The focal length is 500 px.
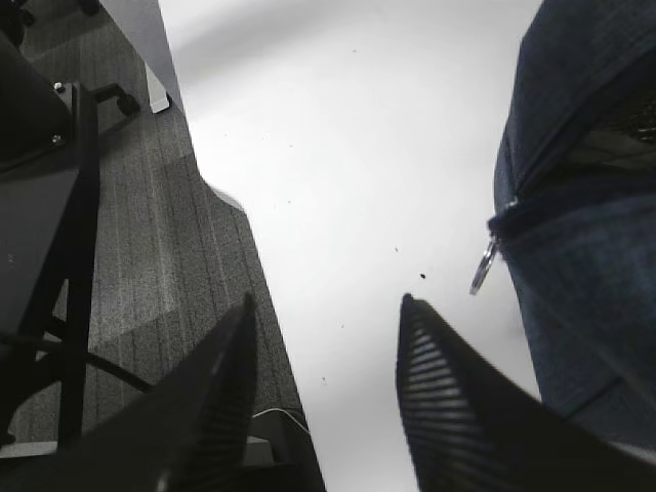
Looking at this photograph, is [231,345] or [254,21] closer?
[231,345]

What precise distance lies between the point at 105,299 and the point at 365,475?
4.048 feet

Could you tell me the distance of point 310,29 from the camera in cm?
44.4

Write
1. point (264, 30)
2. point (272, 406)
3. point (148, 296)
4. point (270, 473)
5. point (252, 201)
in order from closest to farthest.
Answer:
point (252, 201) → point (264, 30) → point (270, 473) → point (272, 406) → point (148, 296)

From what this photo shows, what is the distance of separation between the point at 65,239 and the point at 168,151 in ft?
4.045

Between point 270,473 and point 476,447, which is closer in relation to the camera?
point 476,447

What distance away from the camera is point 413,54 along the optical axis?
0.384 meters

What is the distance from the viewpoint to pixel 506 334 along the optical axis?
245mm

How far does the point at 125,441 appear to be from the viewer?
6.6 centimetres

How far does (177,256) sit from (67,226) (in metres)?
0.948

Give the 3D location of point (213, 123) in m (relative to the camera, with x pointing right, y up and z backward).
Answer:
(-0.096, 0.085, -0.413)

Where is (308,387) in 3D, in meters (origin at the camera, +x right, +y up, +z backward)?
(-0.012, -0.084, -0.262)

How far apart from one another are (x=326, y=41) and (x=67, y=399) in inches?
14.38

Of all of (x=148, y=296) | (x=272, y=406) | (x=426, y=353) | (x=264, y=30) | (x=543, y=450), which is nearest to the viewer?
(x=543, y=450)

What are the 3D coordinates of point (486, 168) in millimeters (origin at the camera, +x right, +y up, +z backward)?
(94, 35, -305)

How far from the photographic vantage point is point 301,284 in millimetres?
299

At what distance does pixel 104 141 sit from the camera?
169.8cm

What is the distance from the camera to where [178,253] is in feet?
4.288

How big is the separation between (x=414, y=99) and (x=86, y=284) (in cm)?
29.1

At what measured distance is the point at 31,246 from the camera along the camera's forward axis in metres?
0.373

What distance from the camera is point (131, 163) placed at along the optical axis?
5.193ft

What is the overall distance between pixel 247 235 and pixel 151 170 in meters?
0.467

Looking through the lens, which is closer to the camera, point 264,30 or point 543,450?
point 543,450
